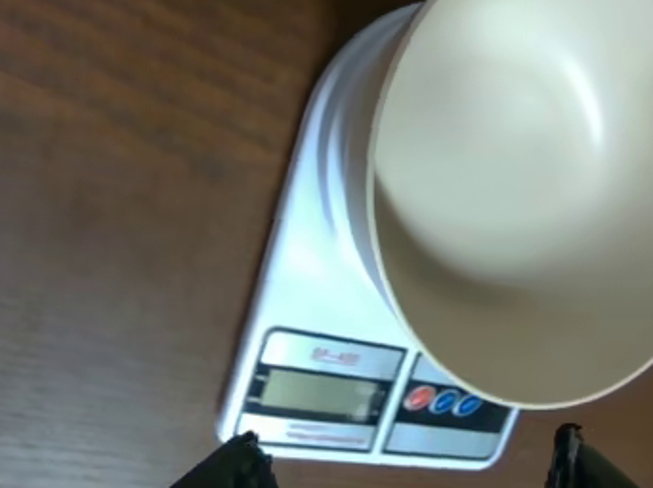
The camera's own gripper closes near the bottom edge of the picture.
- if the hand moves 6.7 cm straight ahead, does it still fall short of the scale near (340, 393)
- Yes.
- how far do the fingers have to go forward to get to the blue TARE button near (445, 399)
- 7 in ahead.
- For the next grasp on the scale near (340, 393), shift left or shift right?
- Confirmed: left.
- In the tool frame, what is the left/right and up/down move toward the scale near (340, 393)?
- It's 1 in to the left and 4 in down in the gripper's frame.
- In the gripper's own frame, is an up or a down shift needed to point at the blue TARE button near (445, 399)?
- Move the gripper down.
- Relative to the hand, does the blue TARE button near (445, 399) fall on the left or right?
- Looks like right.
